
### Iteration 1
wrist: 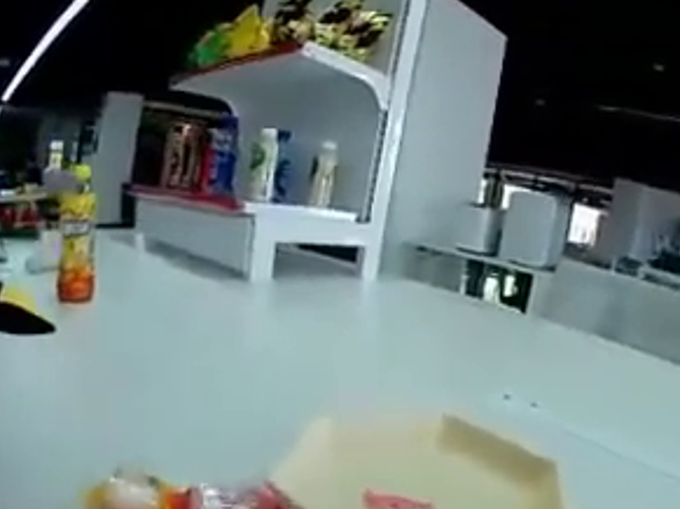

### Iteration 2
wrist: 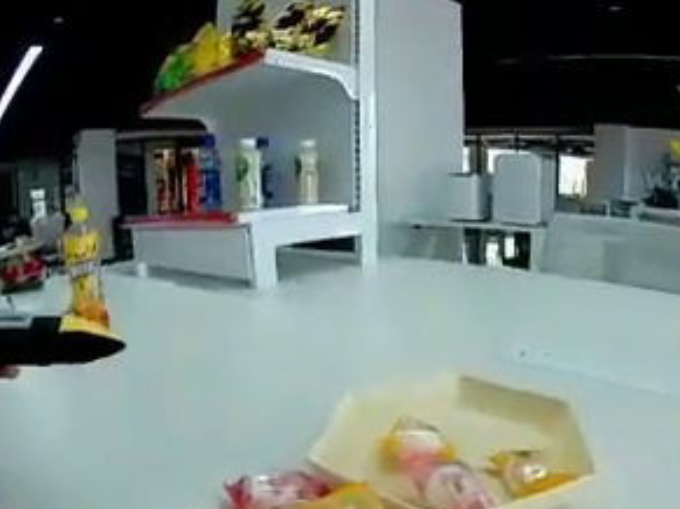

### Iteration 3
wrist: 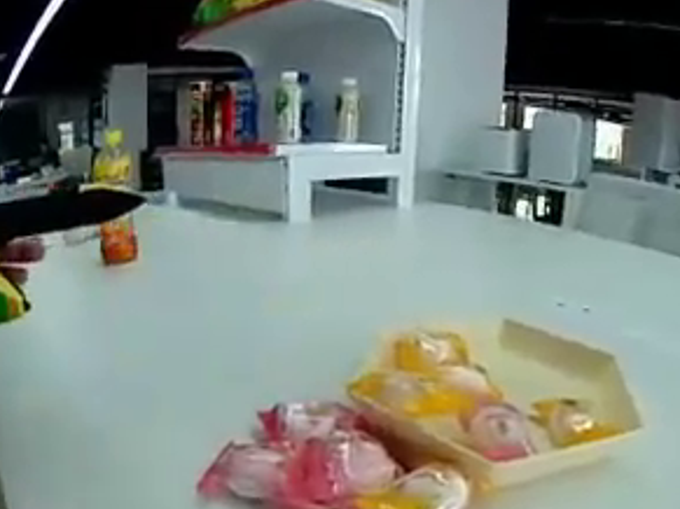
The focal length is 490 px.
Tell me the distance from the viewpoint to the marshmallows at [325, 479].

9.2 in.

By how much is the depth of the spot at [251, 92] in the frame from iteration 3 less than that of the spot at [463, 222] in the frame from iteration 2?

57.6 in.

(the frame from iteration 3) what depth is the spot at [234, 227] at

40.7 in.

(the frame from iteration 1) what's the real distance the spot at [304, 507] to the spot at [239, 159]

45.6 in.

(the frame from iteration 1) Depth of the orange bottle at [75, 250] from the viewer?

27.7 in.

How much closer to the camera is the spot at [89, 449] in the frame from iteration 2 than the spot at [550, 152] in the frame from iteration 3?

79.7 in.

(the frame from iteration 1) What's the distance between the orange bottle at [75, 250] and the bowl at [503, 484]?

27.0 in.

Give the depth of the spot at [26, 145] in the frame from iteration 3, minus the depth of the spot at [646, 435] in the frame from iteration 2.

206.9 in.

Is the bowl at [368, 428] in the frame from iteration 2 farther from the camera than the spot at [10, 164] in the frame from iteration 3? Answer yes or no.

No.

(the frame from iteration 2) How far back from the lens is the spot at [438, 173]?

132.2 in.

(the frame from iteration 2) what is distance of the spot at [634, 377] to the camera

19.1 in.

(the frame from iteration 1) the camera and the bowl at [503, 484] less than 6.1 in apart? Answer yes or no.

No.

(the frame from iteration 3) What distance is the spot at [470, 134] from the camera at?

125.5 in.

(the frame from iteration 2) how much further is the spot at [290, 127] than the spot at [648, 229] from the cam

14.0 in.

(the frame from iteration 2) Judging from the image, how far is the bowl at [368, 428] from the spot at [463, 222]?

97.5 in.

